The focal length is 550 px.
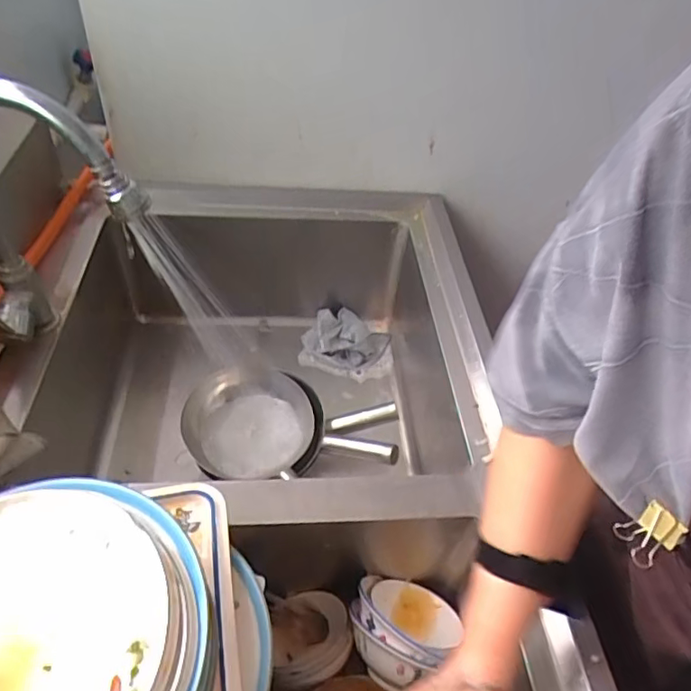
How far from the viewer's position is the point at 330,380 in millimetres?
990

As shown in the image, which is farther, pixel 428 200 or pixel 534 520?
pixel 428 200

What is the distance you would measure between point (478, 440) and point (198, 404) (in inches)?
16.68

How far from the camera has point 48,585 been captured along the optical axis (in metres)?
0.398

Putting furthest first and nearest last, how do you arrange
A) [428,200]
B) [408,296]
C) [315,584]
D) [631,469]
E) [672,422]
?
[408,296] → [428,200] → [315,584] → [631,469] → [672,422]

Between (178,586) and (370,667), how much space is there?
1.057ft

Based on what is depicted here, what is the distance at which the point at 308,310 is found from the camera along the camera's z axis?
1046mm

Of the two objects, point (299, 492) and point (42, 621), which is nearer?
point (42, 621)

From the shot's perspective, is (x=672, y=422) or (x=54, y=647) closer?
(x=672, y=422)

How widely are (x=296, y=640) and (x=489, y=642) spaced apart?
1.137 ft

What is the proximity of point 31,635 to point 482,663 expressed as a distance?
1.063 feet

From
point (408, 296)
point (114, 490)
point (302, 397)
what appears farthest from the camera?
point (408, 296)

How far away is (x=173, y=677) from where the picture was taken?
0.363 meters

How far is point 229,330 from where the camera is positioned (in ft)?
3.350

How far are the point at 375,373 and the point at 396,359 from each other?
49 mm

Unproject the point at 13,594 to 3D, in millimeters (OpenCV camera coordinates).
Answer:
(-238, 179, 392)

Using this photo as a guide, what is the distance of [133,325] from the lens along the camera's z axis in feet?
3.287

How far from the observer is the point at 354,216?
918 millimetres

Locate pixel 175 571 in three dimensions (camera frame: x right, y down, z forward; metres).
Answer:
(-0.126, 0.167, 0.404)

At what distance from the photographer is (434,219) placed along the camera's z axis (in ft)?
3.070

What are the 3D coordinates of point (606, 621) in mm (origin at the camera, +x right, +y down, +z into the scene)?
(288, 304, 602)

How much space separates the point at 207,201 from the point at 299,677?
0.668 meters

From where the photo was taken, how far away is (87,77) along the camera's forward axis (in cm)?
95.3
